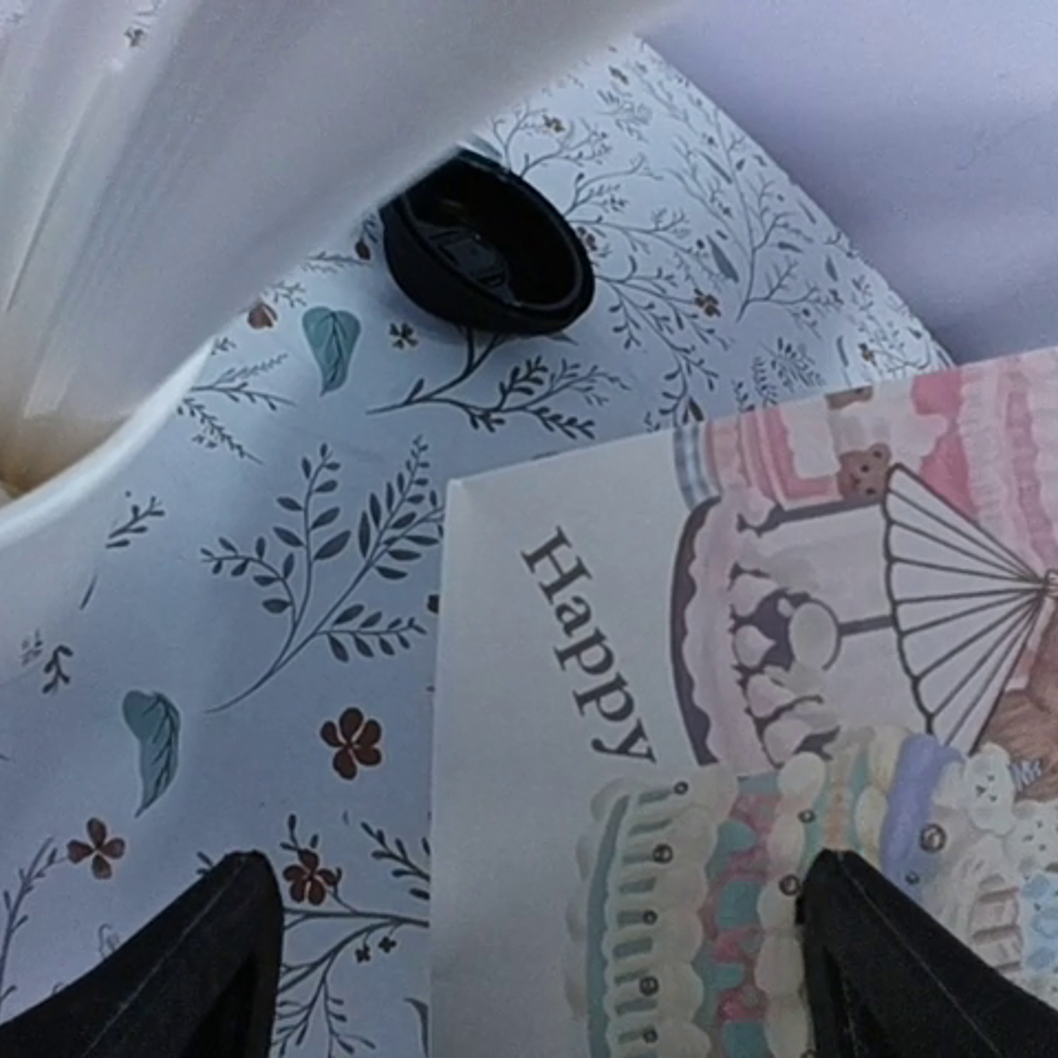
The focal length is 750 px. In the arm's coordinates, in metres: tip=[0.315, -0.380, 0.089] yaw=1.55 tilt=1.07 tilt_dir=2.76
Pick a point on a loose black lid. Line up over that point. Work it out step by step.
Loose black lid: pixel (486, 241)
Spot straight below the gripper: (490, 899)
Gap right in the image ~ 0.026 m
Gap up in the image ~ 0.232 m
Image right, in the arm's axes = (cos(yaw), sin(yaw)) = (cos(1.55), sin(1.55)) = (0.021, 1.000)
Image up, in the arm's axes = (-sin(yaw), cos(yaw)) = (-1.000, 0.021)
Move = gap right * image right + gap up * image up = 0.026 * (0.021, 1.000) + 0.232 * (-1.000, 0.021) = (-0.231, 0.031) m
New position = tip + move = (0.315, -0.380) + (-0.231, 0.031) = (0.084, -0.349) m
Distance to move = sqrt((-0.231)**2 + 0.031**2) = 0.233 m
Lined up to begin with (within 0.02 m)? 0.233 >= 0.02, so no
